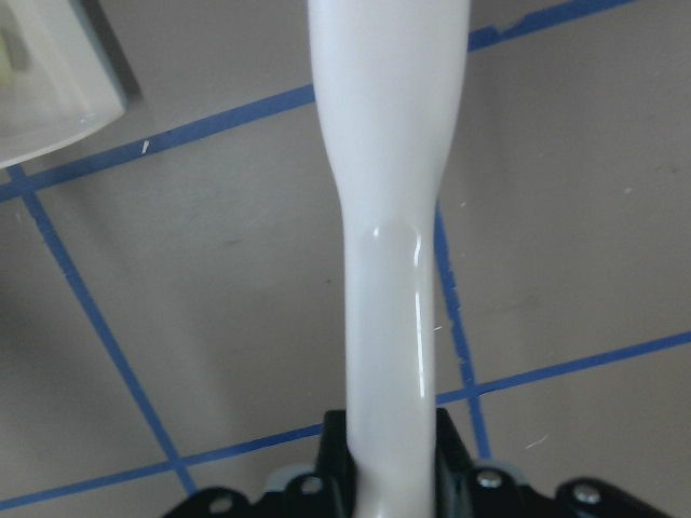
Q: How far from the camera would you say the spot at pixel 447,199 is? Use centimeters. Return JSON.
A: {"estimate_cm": 31.6}
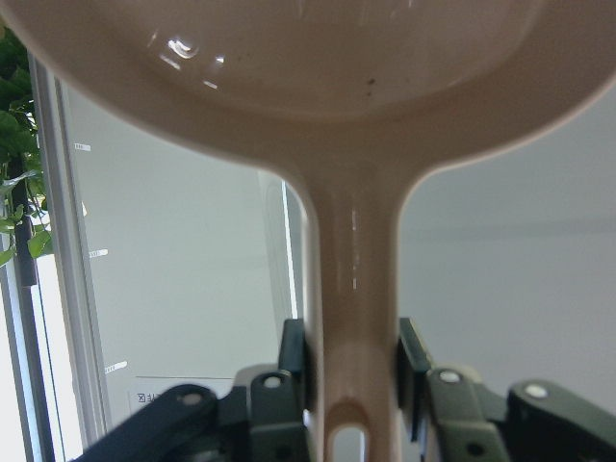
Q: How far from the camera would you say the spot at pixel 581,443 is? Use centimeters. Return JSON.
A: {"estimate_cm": 8.9}
